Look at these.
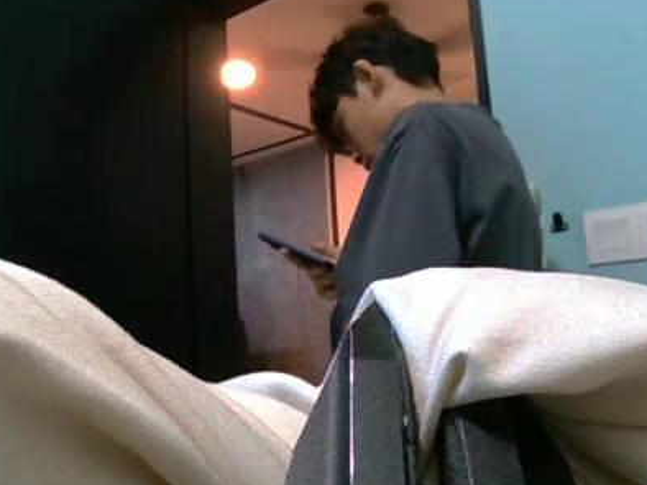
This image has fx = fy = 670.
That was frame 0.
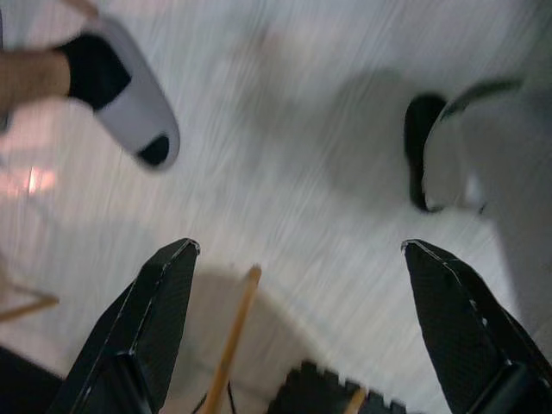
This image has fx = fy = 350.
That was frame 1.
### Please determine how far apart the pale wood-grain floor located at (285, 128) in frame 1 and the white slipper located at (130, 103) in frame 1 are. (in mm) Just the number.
252

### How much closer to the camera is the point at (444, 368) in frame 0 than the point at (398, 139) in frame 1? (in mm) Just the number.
501

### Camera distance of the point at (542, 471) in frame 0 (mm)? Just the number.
73

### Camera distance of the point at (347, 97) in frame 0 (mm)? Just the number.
1068

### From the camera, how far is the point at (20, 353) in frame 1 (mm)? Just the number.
910

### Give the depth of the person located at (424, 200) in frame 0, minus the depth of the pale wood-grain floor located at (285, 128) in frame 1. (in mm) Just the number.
296

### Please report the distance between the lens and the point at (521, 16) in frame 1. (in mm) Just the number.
495

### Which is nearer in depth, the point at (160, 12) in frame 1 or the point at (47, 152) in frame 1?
point at (160, 12) in frame 1

